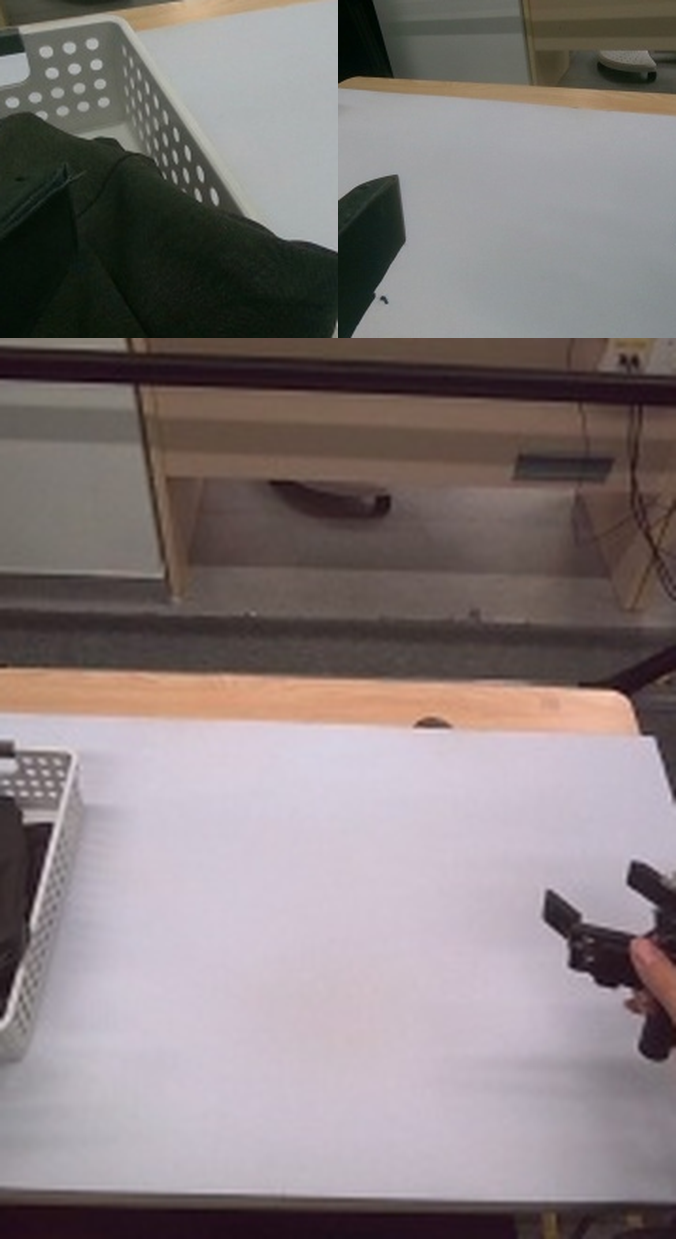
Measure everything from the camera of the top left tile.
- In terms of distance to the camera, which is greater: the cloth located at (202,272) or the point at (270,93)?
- the point at (270,93)
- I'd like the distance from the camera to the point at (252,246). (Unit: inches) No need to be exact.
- 5 inches
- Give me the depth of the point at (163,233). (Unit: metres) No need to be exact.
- 0.15 metres
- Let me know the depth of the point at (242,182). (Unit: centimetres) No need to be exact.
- 28 centimetres
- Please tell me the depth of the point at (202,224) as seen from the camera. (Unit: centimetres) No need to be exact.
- 14 centimetres
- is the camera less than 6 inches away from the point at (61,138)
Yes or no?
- no
